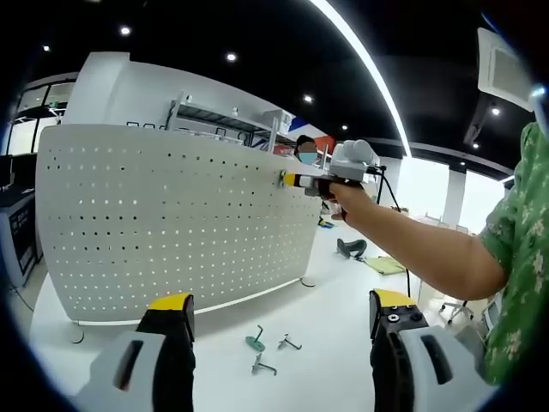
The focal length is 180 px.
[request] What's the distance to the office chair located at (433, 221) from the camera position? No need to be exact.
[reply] Its depth is about 3899 mm.
